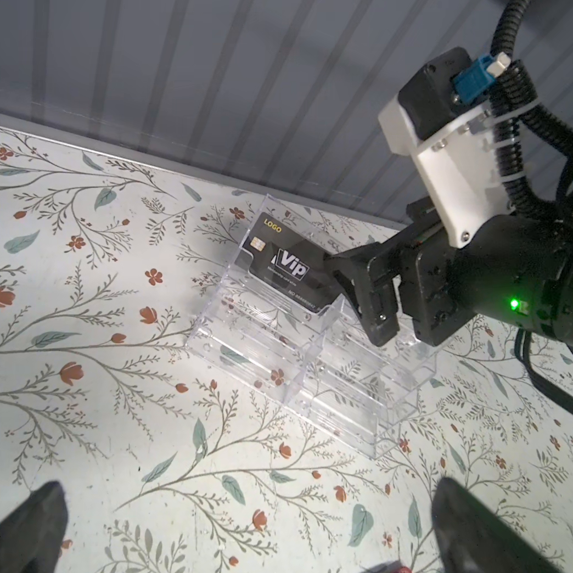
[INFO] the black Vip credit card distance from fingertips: 21.3 centimetres
